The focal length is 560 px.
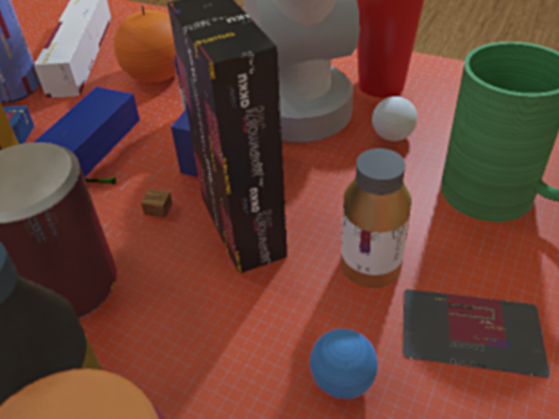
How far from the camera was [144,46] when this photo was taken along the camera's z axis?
56.4cm

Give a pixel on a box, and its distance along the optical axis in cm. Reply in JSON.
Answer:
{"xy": [234, 124], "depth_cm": 32.7}

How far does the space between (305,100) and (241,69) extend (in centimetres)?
21.6

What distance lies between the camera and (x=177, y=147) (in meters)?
0.481

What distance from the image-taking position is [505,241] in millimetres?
432

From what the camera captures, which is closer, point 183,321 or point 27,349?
point 27,349

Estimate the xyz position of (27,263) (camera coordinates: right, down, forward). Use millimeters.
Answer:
(-156, 33, 342)

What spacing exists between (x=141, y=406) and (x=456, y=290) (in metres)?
0.263

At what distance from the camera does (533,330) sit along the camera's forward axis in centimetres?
37.7

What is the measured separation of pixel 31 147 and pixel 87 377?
0.201m

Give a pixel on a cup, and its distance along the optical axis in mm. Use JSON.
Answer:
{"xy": [387, 24], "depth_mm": 512}

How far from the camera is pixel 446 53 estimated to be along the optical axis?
8.025ft

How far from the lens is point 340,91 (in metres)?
0.524

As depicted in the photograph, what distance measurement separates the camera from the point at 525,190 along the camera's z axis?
16.80 inches

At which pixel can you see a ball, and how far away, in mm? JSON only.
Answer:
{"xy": [394, 118], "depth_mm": 495}

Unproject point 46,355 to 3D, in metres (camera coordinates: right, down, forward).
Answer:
(-0.097, 0.060, 0.234)

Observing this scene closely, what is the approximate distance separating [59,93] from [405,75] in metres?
0.369

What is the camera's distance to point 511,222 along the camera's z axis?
1.461 feet
